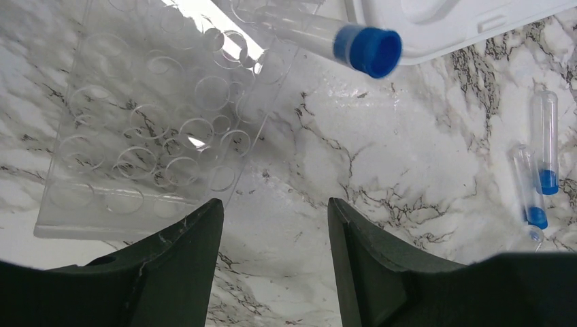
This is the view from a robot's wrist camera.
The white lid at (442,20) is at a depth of 15 cm.
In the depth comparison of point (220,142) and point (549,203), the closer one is point (220,142).
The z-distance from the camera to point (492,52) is 18 cm.
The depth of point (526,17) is 16 cm.
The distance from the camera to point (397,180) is 20 cm.
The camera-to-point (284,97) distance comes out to 17 cm.
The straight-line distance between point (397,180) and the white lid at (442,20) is 10 cm.
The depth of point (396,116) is 18 cm.
